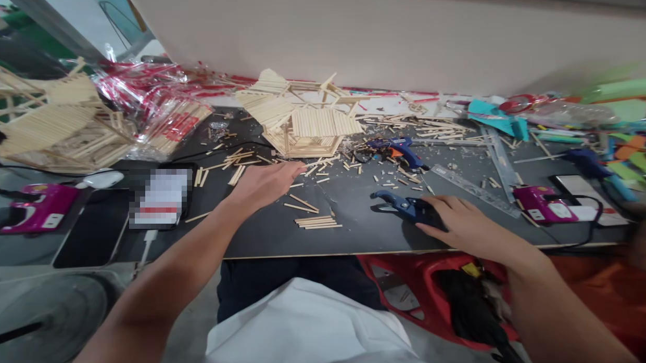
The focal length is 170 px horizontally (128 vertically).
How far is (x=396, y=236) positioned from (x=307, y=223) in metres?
0.170

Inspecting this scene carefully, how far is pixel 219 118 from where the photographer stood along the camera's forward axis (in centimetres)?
38.7

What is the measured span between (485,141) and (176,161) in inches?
29.95

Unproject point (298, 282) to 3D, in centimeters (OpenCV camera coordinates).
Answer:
(-4.7, 25.1, 30.5)

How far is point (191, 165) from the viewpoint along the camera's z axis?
310 millimetres

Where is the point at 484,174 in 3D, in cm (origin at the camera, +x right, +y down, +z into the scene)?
(38.3, -2.3, 45.1)

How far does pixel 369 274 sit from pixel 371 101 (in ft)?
3.054

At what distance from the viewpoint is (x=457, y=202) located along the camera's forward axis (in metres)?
0.318

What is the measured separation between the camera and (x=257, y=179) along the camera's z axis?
22.6cm

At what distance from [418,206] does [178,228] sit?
0.449m

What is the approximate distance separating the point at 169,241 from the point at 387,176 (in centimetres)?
45.3

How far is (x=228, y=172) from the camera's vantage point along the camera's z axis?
31.9 centimetres

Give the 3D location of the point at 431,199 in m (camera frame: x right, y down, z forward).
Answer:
(0.198, 0.044, 0.334)

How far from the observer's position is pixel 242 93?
0.273 meters

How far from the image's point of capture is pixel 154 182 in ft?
0.834

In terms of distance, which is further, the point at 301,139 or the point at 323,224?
the point at 301,139

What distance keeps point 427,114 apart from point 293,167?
0.497 metres

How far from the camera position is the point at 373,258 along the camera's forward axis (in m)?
0.739

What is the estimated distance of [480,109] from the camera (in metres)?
0.551

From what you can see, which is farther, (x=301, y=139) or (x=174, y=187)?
(x=301, y=139)

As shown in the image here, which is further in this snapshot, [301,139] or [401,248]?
[301,139]
